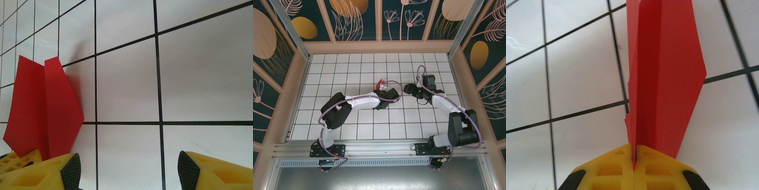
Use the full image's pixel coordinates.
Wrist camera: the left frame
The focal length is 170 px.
Depth reading at the spot at x=187, y=29?
A: 11.3 inches
B: 18.9 inches
C: 31.5 inches
D: 6.8 inches
D

Depth reading at the spot at x=3, y=108?
A: 41.3 inches
B: 17.9 inches
C: 11.8 inches
D: 27.2 inches
B

Depth reading at the paper plane at pixel x=45, y=108?
A: 9.4 inches
B: 4.9 inches
A

Depth reading at the spot at x=87, y=163?
A: 9.6 inches
B: 15.0 inches
C: 6.1 inches
D: 23.6 inches
A

